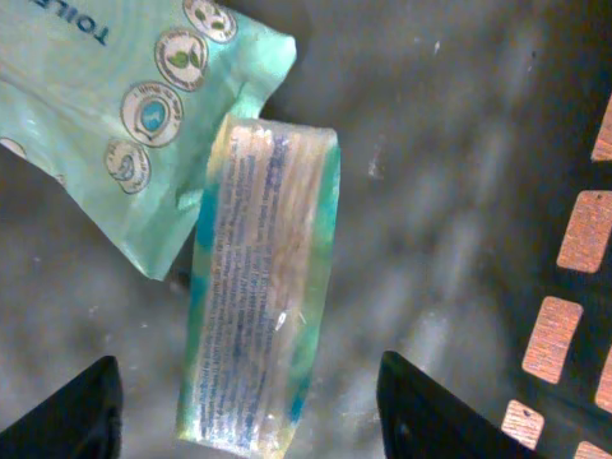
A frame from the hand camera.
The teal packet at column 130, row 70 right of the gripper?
No

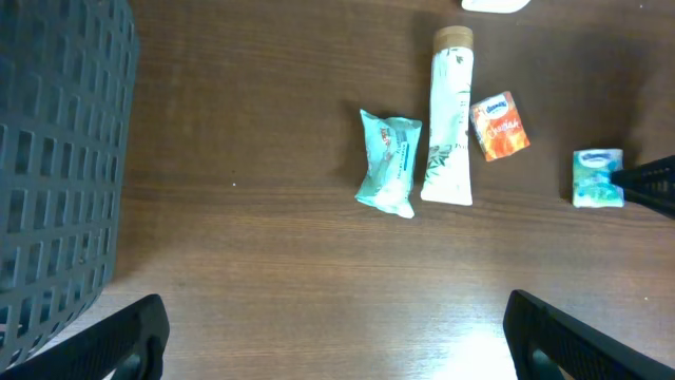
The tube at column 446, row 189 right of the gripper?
Yes

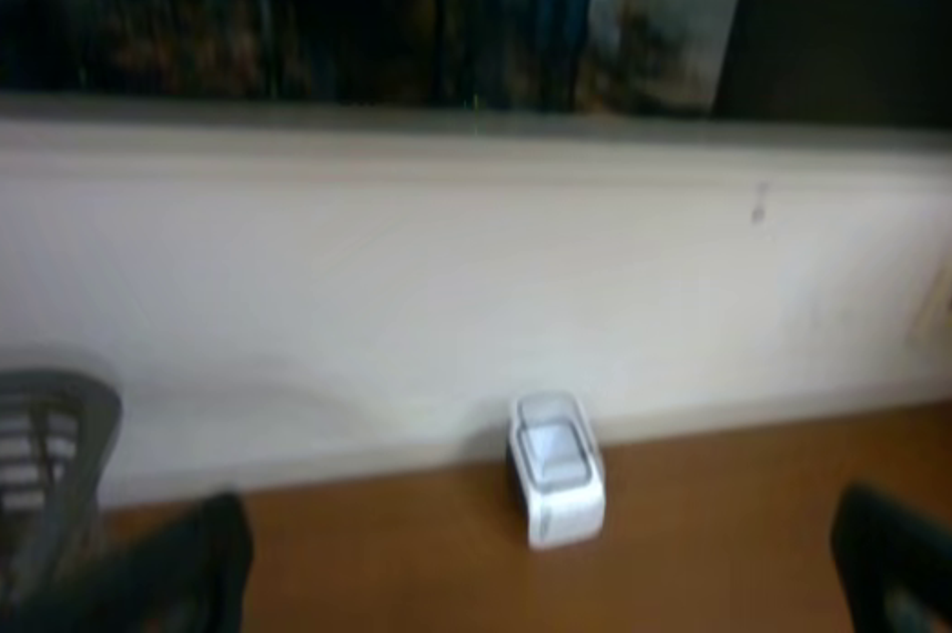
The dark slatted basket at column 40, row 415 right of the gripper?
No

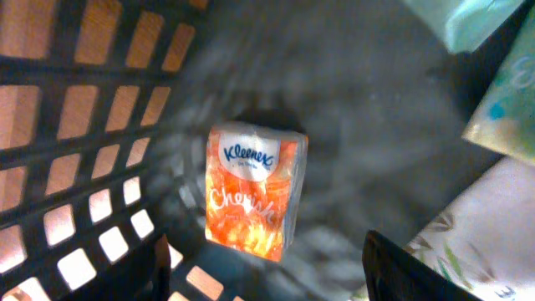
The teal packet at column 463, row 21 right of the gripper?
Yes

